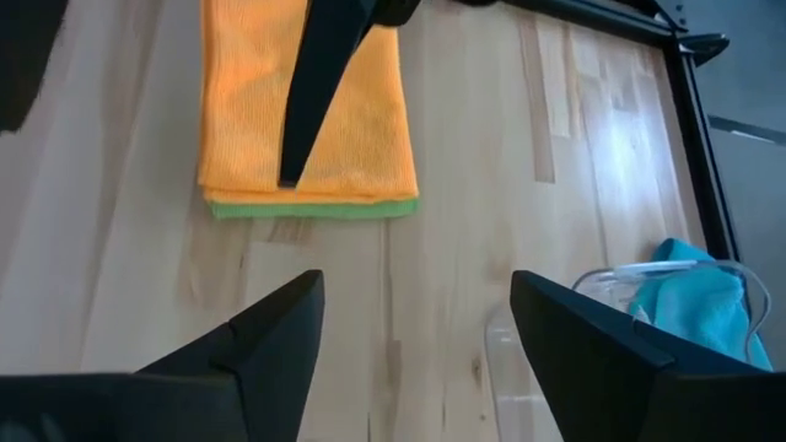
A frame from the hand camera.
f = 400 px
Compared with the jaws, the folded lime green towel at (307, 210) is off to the left.
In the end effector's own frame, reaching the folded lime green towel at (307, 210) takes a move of 71 mm to the left, 36 mm down and 172 mm forward.
